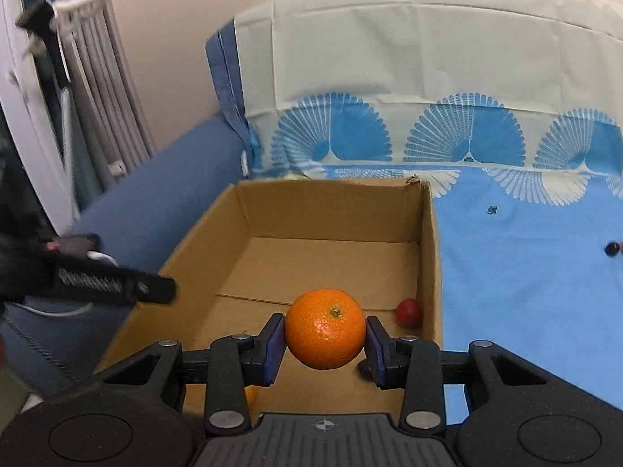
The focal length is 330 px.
The mandarin — how wide is it in reality? Round it. Say it as you would aloud.
Three centimetres.

Quick one: depth of the mandarin? Round it. Say it as you would aloud.
Twelve centimetres.

